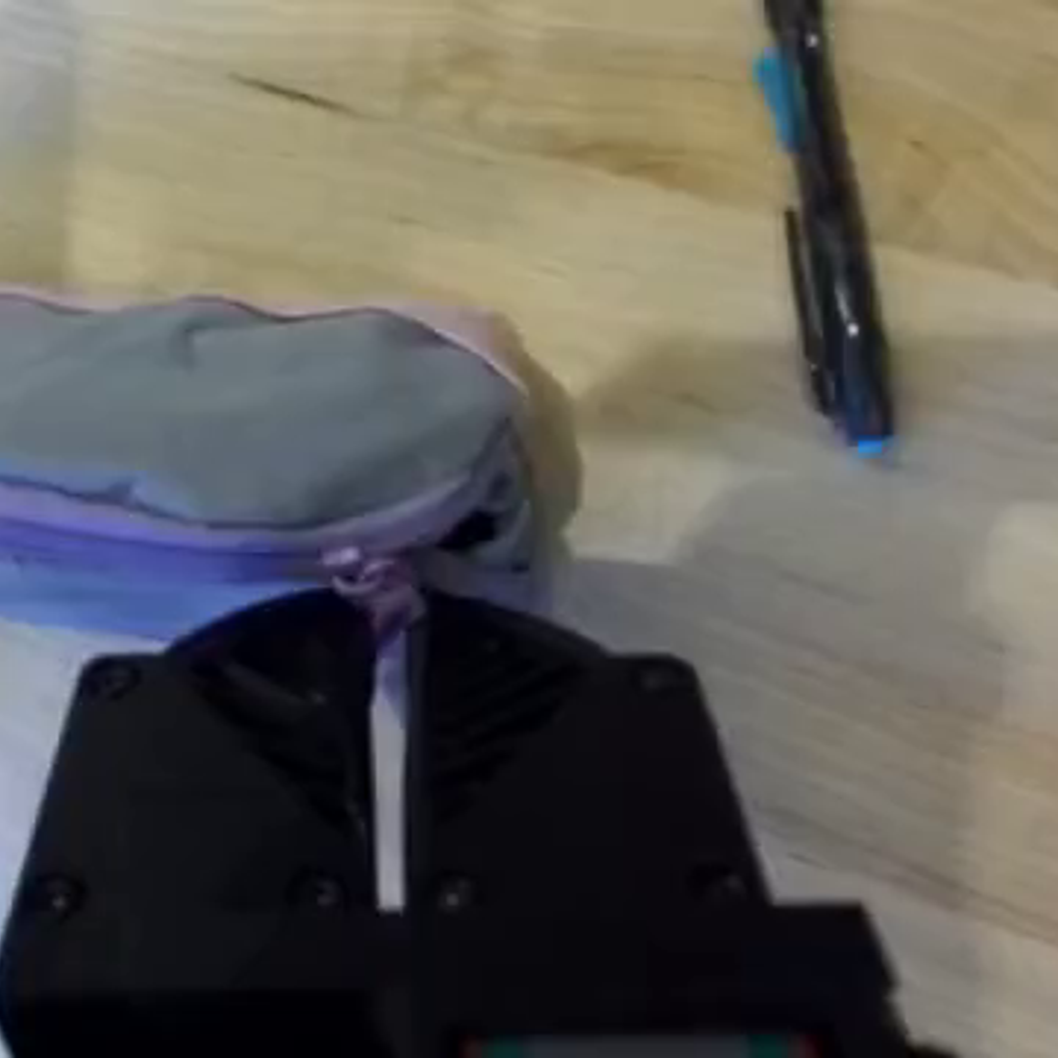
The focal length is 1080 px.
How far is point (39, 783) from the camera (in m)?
0.303
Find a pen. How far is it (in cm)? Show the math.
Location: (824, 218)
Endpoints: (785, 235), (863, 222)
Apparent span = √((863 - 785)² + (235 - 222)²) = 79 px
True span ≈ 1.7 cm
Distance = focal length × true span / apparent span = 1080 × 1.7 / 79 = 23.2 cm
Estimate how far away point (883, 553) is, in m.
0.245
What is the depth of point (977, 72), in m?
0.235
